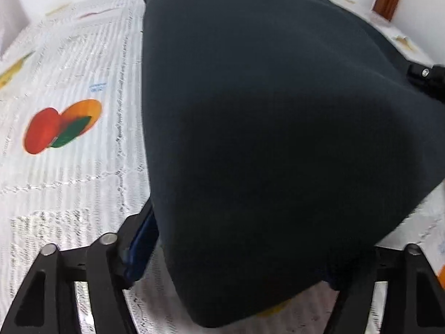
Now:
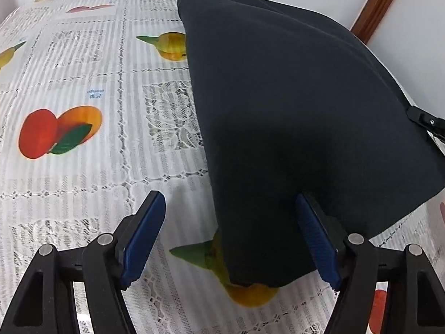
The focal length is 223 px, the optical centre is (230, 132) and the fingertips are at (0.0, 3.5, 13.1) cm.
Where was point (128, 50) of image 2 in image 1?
[132, 44]
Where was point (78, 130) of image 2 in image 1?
[78, 123]
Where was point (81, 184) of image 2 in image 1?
[76, 175]
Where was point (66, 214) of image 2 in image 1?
[59, 205]
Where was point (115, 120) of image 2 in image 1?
[114, 110]
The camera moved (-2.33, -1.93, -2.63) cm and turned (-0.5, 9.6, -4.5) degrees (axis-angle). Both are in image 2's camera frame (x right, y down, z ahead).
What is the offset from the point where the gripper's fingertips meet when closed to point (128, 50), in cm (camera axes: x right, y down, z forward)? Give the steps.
In image 1: (132, 44)
Lens distortion: large, but it mostly cancels out here
With the camera's turn undone = (132, 44) rotated by (0.5, -9.6, 4.5) degrees = (91, 24)
Parallax in x = 91 - 128 = -37 px
Pixels from centre = 91 - 230 = -139 px
Depth = (focal length * move right - pixels from centre * move ahead) / parallax = (223 * (-2.33) - (-139) * (-2.63)) / (-37) = (-519.59 - 365.57) / (-37) = -885.16 / (-37) = 23.9 cm
Right of the camera ~ -12.5 cm
Down from the camera ~ -10.0 cm
Offset = (right, down, depth) - fingertips = (-12.5, -10.0, 23.9) - (0.0, 3.5, 13.1) = (-12.5, -13.5, 10.8) cm
Would closing now pinch that exact spot? no
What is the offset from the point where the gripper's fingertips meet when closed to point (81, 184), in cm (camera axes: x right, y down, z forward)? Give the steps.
In image 1: (76, 175)
Lens distortion: too large to triangulate
Depth by eye ~ 14.1 cm
Right of the camera ~ -11.5 cm
Down from the camera ~ 4.0 cm
Offset = (right, down, depth) - fingertips = (-11.5, 4.0, 14.1) - (0.0, 3.5, 13.1) = (-11.5, 0.5, 1.0) cm
Would closing now pinch that exact spot? no
